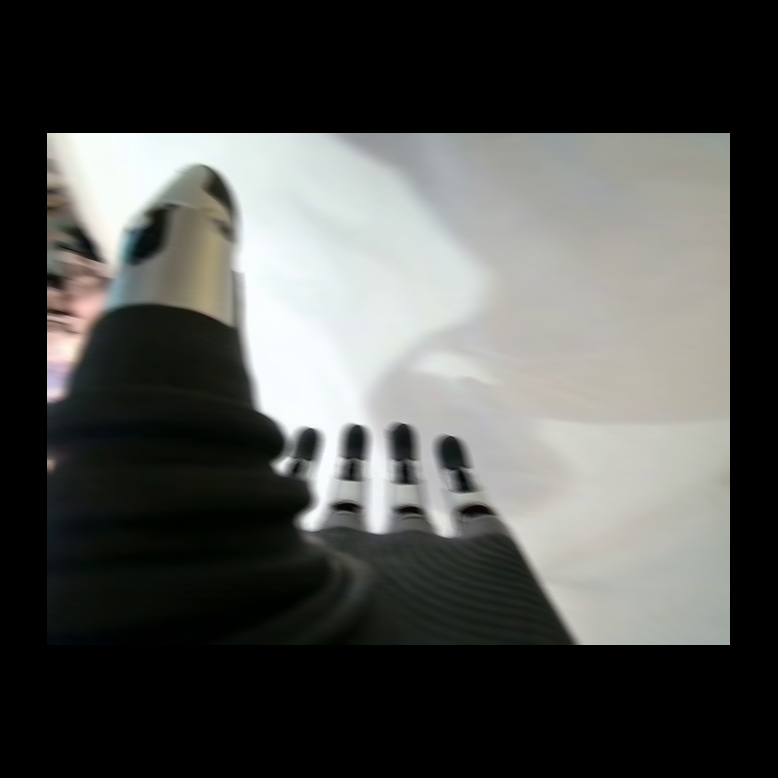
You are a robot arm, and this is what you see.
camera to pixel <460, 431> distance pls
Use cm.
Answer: About 34.4 cm from the camera.
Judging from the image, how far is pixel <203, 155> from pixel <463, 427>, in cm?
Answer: Roughly 37.0 cm.
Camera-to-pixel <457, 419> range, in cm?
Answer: The camera is 33.8 cm from pixel <457, 419>.
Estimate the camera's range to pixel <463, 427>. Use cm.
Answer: About 34.2 cm from the camera.
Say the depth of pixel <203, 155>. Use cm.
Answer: Approximately 33.3 cm.
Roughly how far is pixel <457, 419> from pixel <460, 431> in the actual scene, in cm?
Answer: Around 1.5 cm, point to point.
